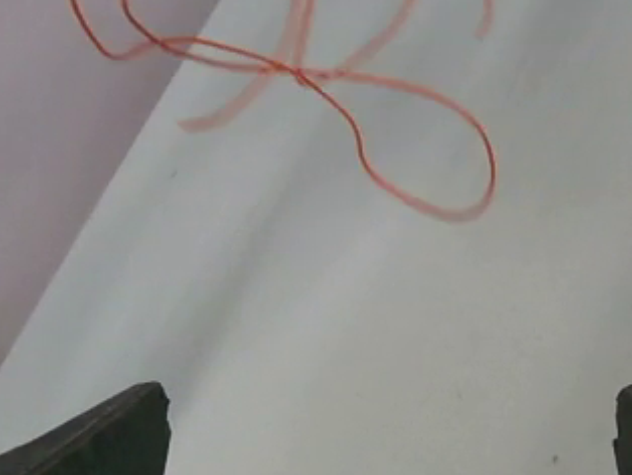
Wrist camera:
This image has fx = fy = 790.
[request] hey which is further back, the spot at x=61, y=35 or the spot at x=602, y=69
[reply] The spot at x=61, y=35.
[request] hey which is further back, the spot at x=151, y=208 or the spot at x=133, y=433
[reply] The spot at x=151, y=208.
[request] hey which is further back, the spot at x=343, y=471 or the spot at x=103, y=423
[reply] The spot at x=343, y=471.
